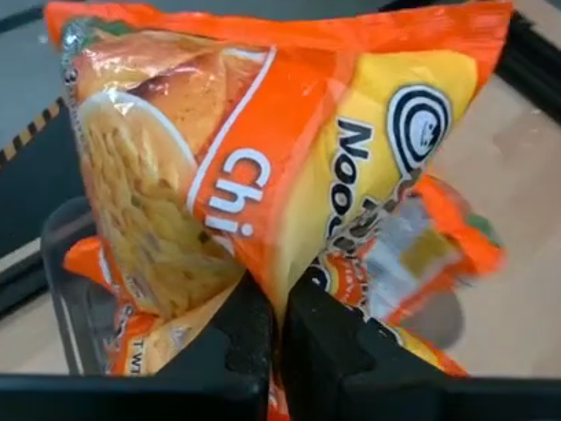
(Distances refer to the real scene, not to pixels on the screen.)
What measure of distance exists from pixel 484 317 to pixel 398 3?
1.815 m

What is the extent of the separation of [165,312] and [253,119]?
59 mm

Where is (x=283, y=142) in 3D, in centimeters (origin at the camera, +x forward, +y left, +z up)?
(9.7, 0.0, 1.5)

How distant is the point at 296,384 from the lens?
83 mm

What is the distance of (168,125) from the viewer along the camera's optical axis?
9.8cm

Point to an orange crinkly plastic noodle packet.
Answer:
(252, 160)

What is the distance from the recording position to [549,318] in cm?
37.6

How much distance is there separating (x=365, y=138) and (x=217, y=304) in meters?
0.053

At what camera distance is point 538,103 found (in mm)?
496

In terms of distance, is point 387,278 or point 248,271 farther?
point 387,278

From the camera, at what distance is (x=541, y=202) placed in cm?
43.9

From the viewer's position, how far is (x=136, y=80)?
102 mm

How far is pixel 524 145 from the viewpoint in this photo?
475mm

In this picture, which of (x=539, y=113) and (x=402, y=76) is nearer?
(x=402, y=76)

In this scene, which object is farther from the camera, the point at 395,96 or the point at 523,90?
the point at 523,90

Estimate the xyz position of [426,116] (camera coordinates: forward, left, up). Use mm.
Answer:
(109, -34, 22)

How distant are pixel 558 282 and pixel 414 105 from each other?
14.21 inches

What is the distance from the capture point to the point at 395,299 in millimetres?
211
